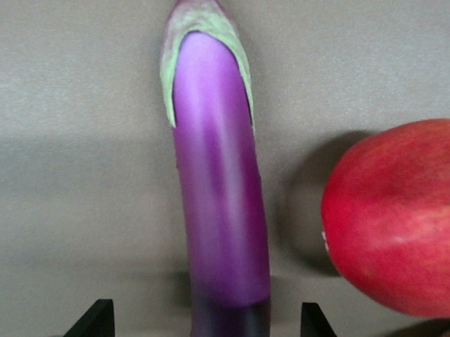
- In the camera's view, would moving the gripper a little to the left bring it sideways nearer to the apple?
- No.
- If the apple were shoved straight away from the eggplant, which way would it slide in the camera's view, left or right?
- Right.
